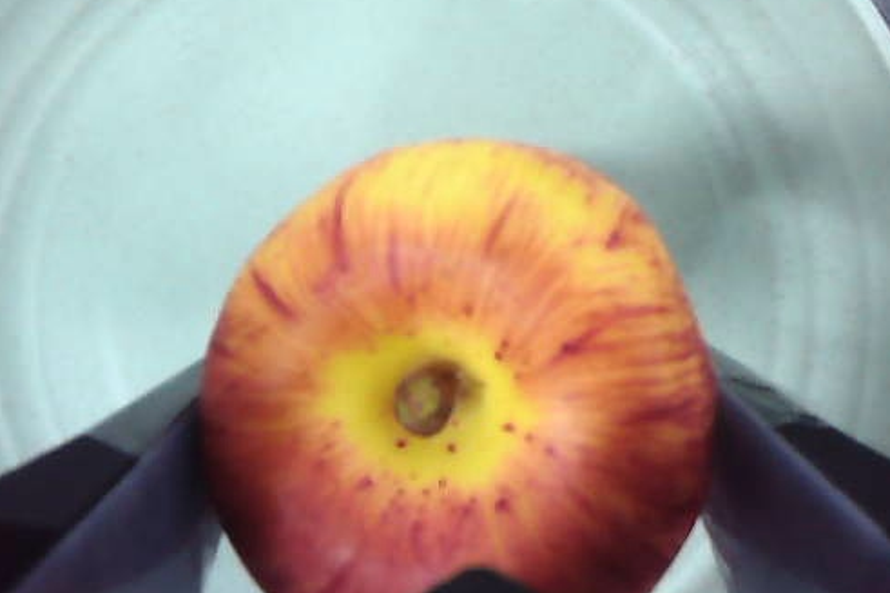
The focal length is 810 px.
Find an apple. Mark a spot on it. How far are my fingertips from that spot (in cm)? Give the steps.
Where the fingertips would meet: at (465, 360), depth ≈ 13.4 cm
Apple: at (461, 372), depth ≈ 9.4 cm
Forward = object depth - fingertip depth = 9.4 - 13.4 = -4.0 cm
Right of the fingertips ≈ 0.0 cm
Down from the fingertips ≈ -0.6 cm
Total distance = √(forward² + right² + down²) = √((-4.0)² + 0.0² + (-0.6)²) = 4.0 cm
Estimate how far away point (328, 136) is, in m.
0.168
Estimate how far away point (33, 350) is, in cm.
16.6
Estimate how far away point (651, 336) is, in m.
0.093
